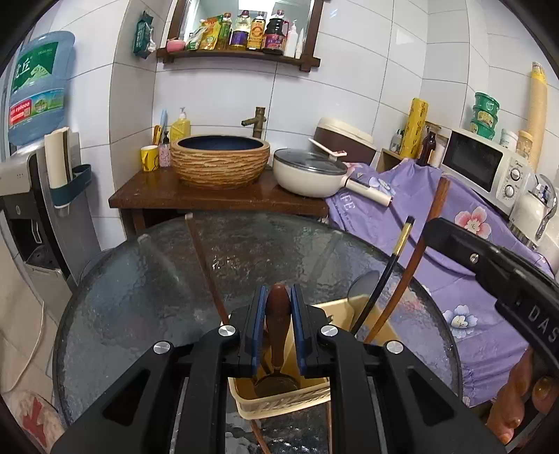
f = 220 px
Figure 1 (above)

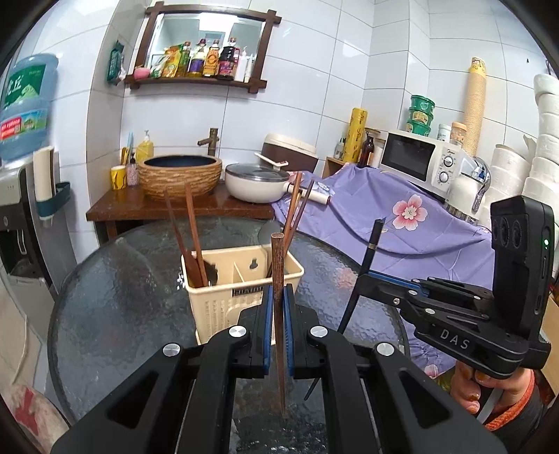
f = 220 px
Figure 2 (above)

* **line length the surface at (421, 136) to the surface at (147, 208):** 122.4 centimetres
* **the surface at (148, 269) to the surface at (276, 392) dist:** 37.5 centimetres
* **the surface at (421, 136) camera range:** 76.7 centimetres
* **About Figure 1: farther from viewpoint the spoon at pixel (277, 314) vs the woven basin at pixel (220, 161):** the woven basin
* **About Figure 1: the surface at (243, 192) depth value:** 72.1 centimetres
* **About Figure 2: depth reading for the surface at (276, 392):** 24.8 centimetres
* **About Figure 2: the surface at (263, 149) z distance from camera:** 105.8 centimetres
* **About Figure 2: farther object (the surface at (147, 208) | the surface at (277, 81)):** the surface at (277, 81)
